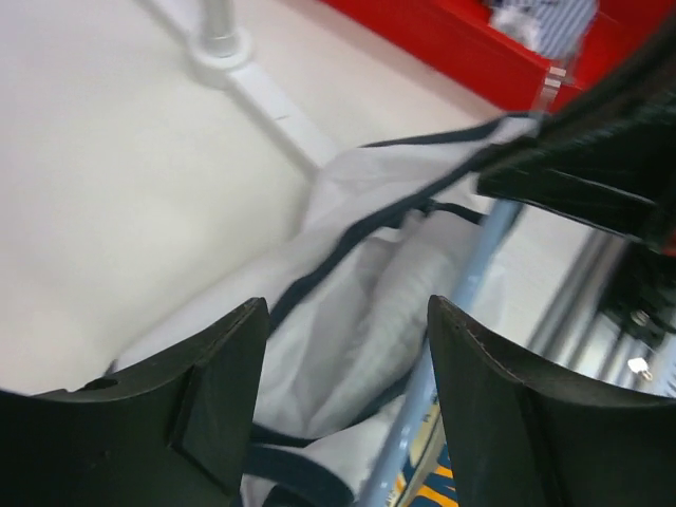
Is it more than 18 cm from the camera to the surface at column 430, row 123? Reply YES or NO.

YES

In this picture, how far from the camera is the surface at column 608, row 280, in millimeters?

408

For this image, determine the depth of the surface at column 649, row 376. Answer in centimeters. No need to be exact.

38

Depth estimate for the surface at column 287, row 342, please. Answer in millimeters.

273

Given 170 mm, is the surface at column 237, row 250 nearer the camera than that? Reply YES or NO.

NO

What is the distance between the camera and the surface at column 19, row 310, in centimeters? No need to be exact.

28

